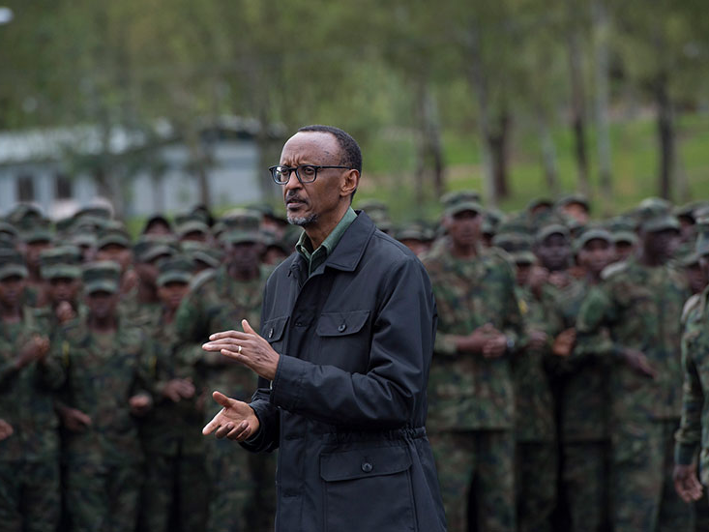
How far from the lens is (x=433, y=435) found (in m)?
17.8

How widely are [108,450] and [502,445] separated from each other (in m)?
3.33

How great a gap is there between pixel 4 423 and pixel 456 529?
353cm

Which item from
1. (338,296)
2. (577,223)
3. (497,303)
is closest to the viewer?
(338,296)

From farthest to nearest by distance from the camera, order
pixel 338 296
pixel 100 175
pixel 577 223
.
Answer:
1. pixel 100 175
2. pixel 577 223
3. pixel 338 296

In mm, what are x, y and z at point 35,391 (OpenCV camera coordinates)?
(-2525, 991, 18510)

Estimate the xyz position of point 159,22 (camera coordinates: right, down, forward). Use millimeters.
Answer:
(-6130, -7632, 73400)

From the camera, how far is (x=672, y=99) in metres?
65.5

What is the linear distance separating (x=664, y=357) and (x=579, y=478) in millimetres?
1689

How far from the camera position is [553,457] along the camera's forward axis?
19.8 meters

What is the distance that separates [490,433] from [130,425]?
125 inches

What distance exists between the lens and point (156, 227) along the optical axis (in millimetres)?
26462

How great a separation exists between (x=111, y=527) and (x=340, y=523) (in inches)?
417

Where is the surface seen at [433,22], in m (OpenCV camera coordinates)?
(2.16, -6.63, 63.71)

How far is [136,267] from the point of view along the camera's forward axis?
72.1 feet

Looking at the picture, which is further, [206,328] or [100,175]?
[100,175]

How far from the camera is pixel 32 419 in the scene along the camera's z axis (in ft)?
60.3

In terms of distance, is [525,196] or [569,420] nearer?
[569,420]

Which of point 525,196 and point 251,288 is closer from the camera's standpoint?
point 251,288

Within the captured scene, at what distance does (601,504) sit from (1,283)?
5.22 meters

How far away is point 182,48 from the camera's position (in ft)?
246

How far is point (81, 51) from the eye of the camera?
7366 cm

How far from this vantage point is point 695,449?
14.4 meters
